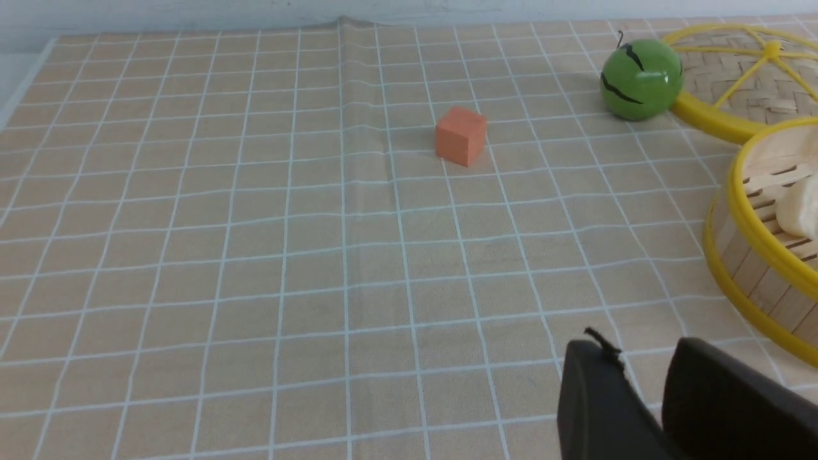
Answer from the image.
### Confirm or deny: the orange cube at (461, 136) is wider than 0.03 meters. Answer in JSON.
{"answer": true}

### Looking at this photo, what's the depth of the table at (192, 288)? Answer in m. Roughly is fine. Answer in JSON.
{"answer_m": 0.44}

### How far is the table at (192, 288) located from the green round fruit at (640, 80)? Answer in m. Roughly is fine. Answer in JSON.
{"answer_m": 0.43}

### Let me know the depth of the orange cube at (461, 136). Answer in m. Roughly is fine. Answer in JSON.
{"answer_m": 0.51}

### What's the range from the camera to the green round fruit at (640, 80)? Answer in m. Roughly is fine. Answer in JSON.
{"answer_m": 0.54}

